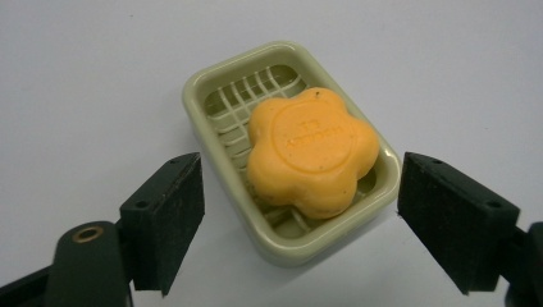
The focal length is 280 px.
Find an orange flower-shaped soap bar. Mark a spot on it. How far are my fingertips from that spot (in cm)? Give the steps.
Where the fingertips would meet: at (295, 172), depth: about 11.4 cm
Orange flower-shaped soap bar: at (310, 154), depth: about 12.9 cm
Forward = object depth - fingertip depth = 12.9 - 11.4 = 1.5 cm
Right of the fingertips: about 0.8 cm
Down from the fingertips: about -0.7 cm
Straight-line distance = sqrt(forward^2 + right^2 + down^2) = sqrt(1.5^2 + 0.8^2 + (-0.7)^2) = 1.8 cm
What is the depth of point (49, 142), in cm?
18.0
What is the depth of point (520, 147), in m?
0.183
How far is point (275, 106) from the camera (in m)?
0.143
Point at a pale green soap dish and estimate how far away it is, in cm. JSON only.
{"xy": [206, 87], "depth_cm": 16.9}
